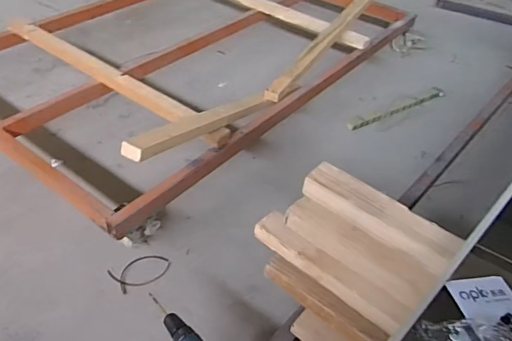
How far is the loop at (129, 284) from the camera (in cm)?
123.9
